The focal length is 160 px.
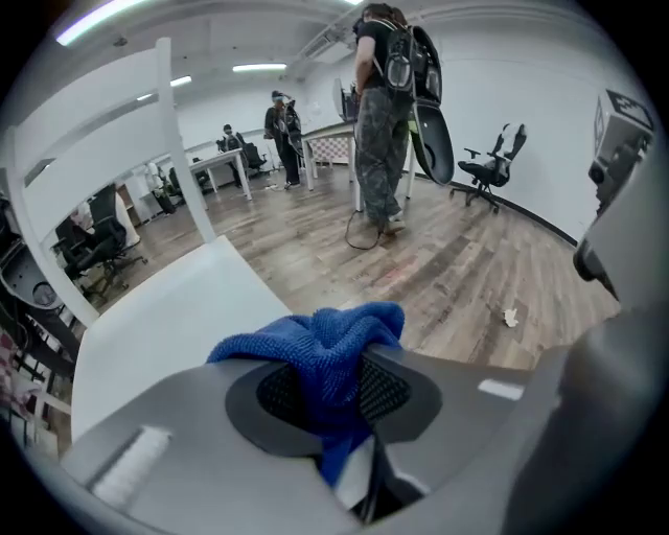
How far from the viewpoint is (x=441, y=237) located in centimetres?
98.7

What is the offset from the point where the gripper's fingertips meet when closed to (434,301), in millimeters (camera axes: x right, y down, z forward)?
(457, 113, 509)

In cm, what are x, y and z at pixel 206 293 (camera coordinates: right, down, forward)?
(-15.7, 3.7, 17.1)

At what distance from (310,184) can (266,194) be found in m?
0.760

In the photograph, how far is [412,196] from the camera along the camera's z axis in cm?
167.9

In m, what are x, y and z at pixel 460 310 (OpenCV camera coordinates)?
(0.572, 0.205, 0.562)

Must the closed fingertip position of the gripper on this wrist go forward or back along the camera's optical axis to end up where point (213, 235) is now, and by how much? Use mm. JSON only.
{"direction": "forward", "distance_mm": 169}

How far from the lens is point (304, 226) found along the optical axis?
1.280m

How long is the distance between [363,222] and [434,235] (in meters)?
0.554

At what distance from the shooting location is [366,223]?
123.0cm

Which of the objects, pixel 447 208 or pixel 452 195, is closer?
pixel 447 208

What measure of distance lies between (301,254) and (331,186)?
1.748 meters

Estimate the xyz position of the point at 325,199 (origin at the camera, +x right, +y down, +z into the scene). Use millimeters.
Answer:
(-49, -781, 1808)

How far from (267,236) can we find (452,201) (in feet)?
6.888

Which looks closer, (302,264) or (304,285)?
(304,285)

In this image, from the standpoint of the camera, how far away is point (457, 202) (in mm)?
1550

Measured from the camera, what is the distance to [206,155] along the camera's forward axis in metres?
3.442

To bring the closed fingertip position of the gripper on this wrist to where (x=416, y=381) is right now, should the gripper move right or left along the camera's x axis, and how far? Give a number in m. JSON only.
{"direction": "right", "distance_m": 0.029}

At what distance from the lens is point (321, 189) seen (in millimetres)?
2178

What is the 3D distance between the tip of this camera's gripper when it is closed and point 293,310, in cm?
59.4

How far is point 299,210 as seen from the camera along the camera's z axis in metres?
1.592

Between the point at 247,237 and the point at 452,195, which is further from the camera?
the point at 452,195

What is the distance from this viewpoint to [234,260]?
0.708ft

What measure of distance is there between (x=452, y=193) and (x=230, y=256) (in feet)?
8.231

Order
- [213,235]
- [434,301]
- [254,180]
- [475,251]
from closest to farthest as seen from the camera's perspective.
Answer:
1. [213,235]
2. [434,301]
3. [475,251]
4. [254,180]

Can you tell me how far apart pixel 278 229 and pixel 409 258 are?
3.360 feet

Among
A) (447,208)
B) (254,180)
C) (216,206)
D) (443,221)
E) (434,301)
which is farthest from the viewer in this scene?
(254,180)
